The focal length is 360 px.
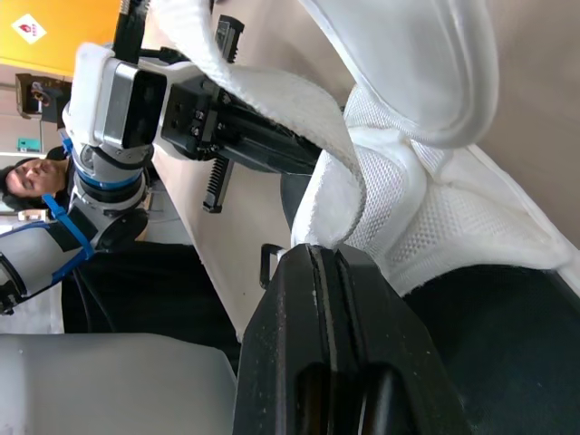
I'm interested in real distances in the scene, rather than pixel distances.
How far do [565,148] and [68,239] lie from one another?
15.57 inches

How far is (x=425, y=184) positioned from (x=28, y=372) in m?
0.320

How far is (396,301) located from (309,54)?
21.3cm

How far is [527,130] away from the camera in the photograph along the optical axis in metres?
0.127

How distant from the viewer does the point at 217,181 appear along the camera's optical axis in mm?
233

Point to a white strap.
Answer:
[271, 101]

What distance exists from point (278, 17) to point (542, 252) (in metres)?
0.252

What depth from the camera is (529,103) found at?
128mm

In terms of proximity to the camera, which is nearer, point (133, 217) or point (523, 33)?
point (523, 33)

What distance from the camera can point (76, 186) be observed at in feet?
1.054

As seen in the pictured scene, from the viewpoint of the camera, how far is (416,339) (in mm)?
61

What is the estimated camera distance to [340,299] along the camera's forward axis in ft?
0.221

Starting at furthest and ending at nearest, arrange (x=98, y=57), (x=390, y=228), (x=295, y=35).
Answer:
1. (x=295, y=35)
2. (x=98, y=57)
3. (x=390, y=228)

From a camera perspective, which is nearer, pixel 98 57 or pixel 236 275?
pixel 98 57

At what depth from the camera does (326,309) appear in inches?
2.53

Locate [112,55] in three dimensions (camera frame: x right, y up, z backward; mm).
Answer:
(-85, 78, -170)

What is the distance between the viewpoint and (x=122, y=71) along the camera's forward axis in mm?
167

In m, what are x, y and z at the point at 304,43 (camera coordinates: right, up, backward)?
(0.010, 0.122, -0.245)
